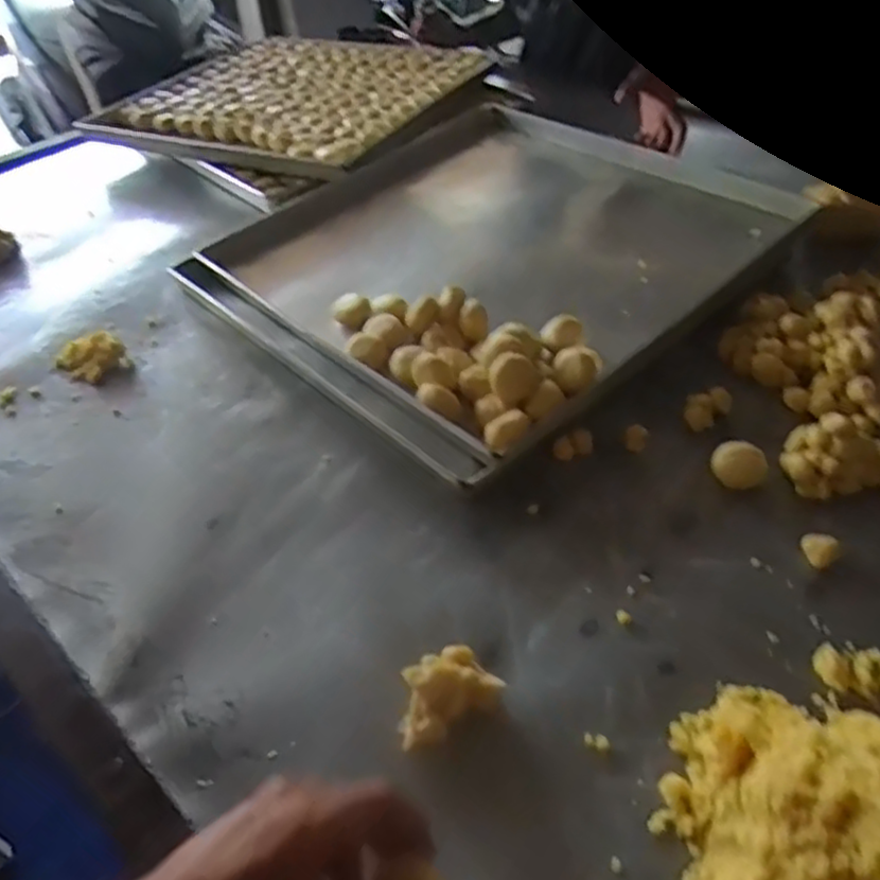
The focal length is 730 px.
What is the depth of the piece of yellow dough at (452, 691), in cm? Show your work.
Opposite edges: (402, 747), (505, 683)
Actual size ≈ 7.6 cm
Size in the image = sqrt((505 - 402)^2 + (747 - 683)^2) = 121 px
Depth = focal length * actual size / size in the image = 730 * 7.6 / 121 = 45.9 cm
